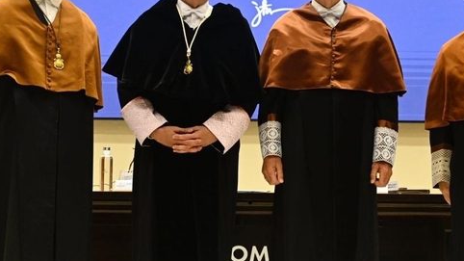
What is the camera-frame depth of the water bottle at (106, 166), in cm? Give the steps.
Opposite edges: (106, 146), (106, 191)
Physical size across the view ~ 26.1 cm
Size in pixels = 191 - 146 = 45 px
Focal length ~ 970 px
Distance = focal length * physical size / size in pixels = 970 * 26.1 / 45 = 562.6 cm
